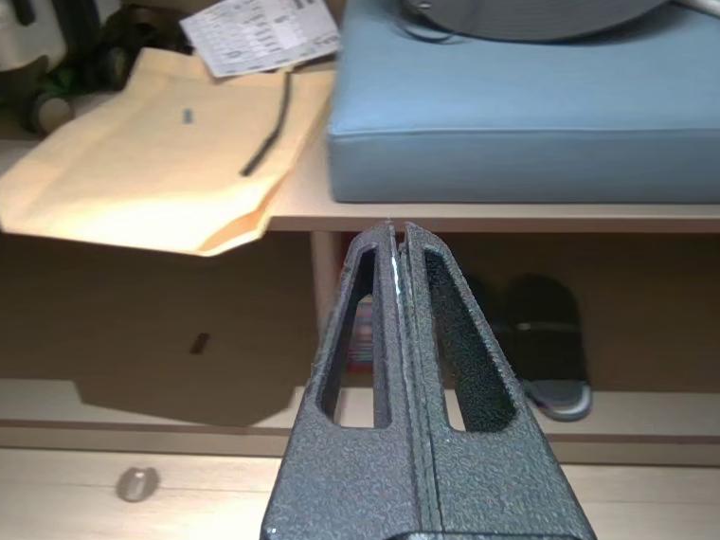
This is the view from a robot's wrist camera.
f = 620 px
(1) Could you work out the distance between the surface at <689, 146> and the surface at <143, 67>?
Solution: 27.6 in
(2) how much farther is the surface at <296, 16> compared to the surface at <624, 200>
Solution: 12.0 in
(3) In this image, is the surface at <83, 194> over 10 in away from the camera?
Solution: yes
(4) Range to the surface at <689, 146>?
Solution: 23.2 in
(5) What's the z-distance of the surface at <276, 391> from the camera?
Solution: 35.2 in
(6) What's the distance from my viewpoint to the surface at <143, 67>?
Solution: 34.2 in
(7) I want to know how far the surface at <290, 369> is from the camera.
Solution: 36.3 in
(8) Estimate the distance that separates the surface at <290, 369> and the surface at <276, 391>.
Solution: 1.7 in
